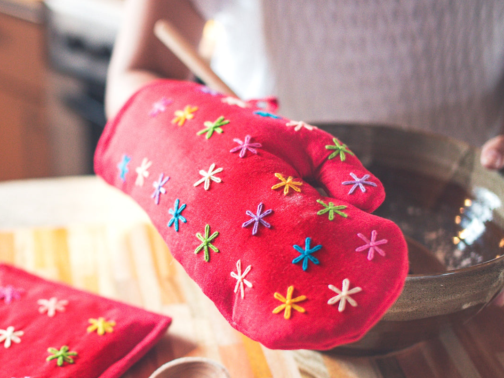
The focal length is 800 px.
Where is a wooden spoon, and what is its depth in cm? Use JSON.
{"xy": [190, 57], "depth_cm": 73.0}
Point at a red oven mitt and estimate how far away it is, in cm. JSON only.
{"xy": [258, 213], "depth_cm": 55.5}
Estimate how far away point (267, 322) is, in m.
0.524
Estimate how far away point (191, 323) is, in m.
0.726
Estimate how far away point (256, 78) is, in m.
1.031
